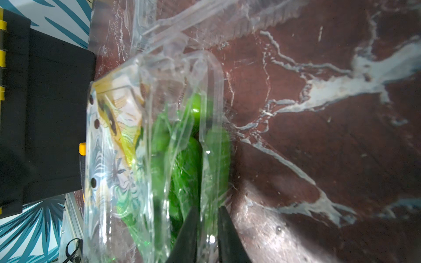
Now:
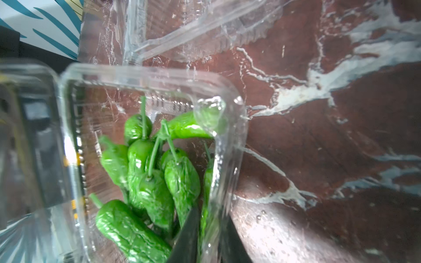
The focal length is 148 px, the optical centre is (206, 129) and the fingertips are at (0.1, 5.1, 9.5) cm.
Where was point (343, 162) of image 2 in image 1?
[398, 175]
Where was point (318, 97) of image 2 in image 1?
[366, 91]
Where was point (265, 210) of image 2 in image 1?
[287, 221]
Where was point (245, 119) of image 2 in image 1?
[268, 116]
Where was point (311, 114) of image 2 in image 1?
[355, 112]
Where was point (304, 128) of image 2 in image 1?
[344, 129]
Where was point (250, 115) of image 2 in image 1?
[273, 110]
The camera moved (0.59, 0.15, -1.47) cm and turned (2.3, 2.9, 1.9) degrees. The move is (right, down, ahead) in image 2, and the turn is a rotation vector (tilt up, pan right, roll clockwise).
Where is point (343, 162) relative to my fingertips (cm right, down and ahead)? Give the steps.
Match in image 1: (398, 175)
Lens distortion: small
Corrected for the turn = (398, 175) rotated by (-2.3, -2.9, -1.9) degrees = (383, 173)
Parallax in x = 383 − 343 = 40 px
Pixels from centre = 383 − 206 = 177 px
Depth = (focal length × move right − pixels from centre × move ahead) ÷ parallax = (148 × 0.59 − 177 × (-1.47)) ÷ 40 = (87.32 − (-260.19)) ÷ 40 = 347.51 ÷ 40 = 8.7 cm
Right of the camera ≈ 8.1 cm
Down from the camera ≈ 1.8 cm
From the fingertips = (right, down, depth) − fingertips = (8.1, 1.8, 8.7) − (0.1, 5.1, 9.5) = (8.0, -3.3, -0.8) cm
Between the fingers? no
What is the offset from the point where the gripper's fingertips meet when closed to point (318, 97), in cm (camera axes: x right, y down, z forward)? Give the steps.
Match in image 1: (366, 91)
Lens distortion: small
Corrected for the turn = (366, 91) rotated by (-2.3, -2.9, -1.9) degrees = (348, 94)
Parallax in x = 348 − 318 = 30 px
Pixels from centre = 348 − 206 = 142 px
Depth = (focal length × move right − pixels from centre × move ahead) ÷ parallax = (148 × 0.59 − 142 × (-1.47)) ÷ 30 = (87.32 − (-208.74)) ÷ 30 = 296.06 ÷ 30 = 9.9 cm
Right of the camera = (x − centre x) × depth ÷ focal length = (318 − 206) × 9.9 ÷ 148 = 7.5 cm
Down from the camera = (y − centre y) × depth ÷ focal length = (97 − 129) × 9.9 ÷ 148 = -2.1 cm
From the fingertips = (right, down, depth) − fingertips = (7.5, -2.1, 9.9) − (0.1, 5.1, 9.5) = (7.4, -7.2, 0.4) cm
Between the fingers? no
